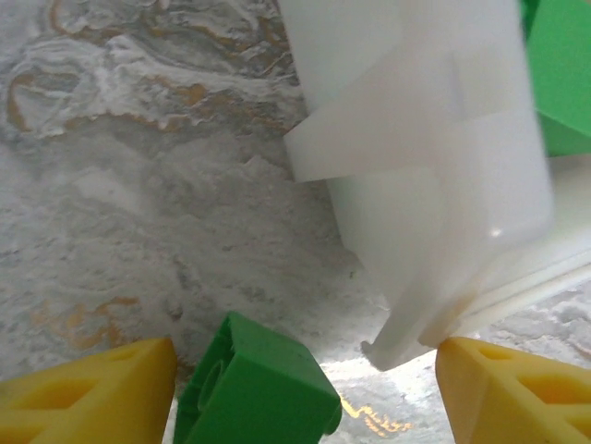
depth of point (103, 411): 6.2 cm
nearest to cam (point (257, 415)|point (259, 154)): Point (257, 415)
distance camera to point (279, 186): 11.1 cm
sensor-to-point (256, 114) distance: 10.8 cm
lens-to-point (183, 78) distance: 10.2 cm
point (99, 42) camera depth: 9.7 cm
